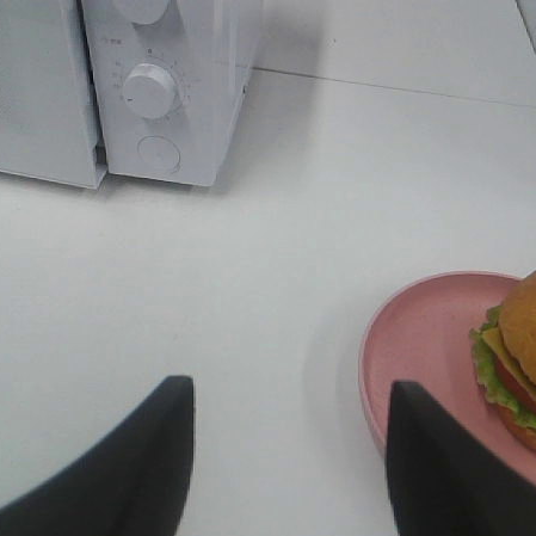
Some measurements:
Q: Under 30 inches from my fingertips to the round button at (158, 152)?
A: Yep.
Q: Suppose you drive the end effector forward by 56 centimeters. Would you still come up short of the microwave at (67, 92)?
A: Nope.
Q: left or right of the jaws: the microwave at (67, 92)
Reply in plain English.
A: Aligning the TCP with the microwave at (67, 92) requires a shift to the left.
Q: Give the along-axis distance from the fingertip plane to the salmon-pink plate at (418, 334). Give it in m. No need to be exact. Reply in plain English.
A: Only counting the approach direction, the salmon-pink plate at (418, 334) is forward of the fingertip plane by 0.27 meters.
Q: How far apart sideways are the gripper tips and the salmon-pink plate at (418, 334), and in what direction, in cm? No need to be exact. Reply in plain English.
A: The lateral shift required before the jaws line up with the salmon-pink plate at (418, 334) is 9 centimeters to the right.
